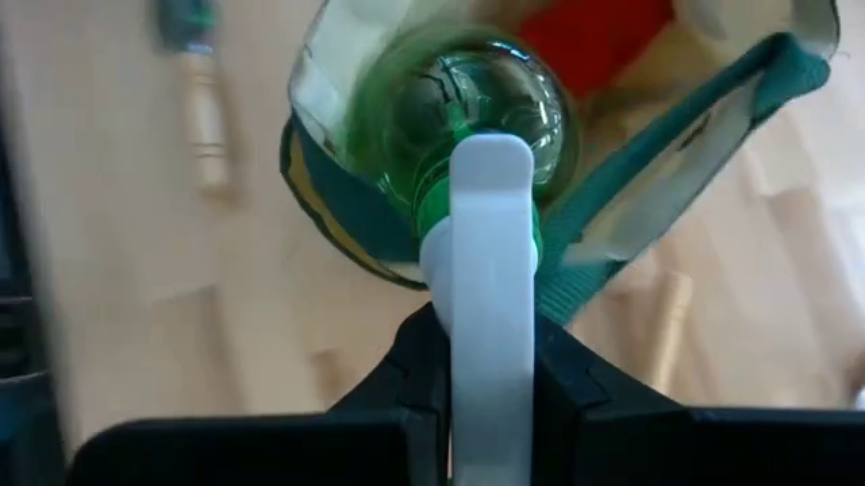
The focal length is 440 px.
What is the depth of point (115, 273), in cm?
25.6
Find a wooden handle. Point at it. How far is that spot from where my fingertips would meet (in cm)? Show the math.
Where the fingertips would meet: at (484, 318), depth ≈ 10.9 cm
Wooden handle: at (206, 128), depth ≈ 26.8 cm
Ahead = object depth − fingertip depth = 26.8 − 10.9 = 15.9 cm
Right of the fingertips ≈ -15.6 cm
Down from the fingertips ≈ -9.0 cm
Straight-line distance = √(ahead² + right² + down²) = √(15.9² + (-15.6)² + (-9.0)²) = 24.0 cm
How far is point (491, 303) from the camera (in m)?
0.075
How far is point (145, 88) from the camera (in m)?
0.272
